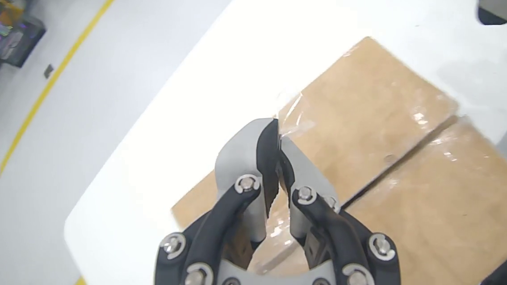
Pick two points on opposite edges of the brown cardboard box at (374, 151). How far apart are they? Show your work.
Physical size ~ 22.6 cm
Opposite edges: (314, 81), (483, 278)
Size in the image = sqrt((483 - 314)**2 + (278 - 81)**2) = 260 px
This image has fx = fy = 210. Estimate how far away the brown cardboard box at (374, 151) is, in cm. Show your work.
Depth = focal length * physical size / size in the image = 210 * 22.6 / 260 = 18.3 cm
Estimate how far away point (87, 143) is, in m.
1.353
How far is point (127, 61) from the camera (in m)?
1.409
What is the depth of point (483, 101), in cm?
32.9
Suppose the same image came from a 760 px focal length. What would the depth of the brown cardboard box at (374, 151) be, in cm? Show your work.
Depth = focal length * physical size / size in the image = 760 * 22.6 / 260 = 66.1 cm
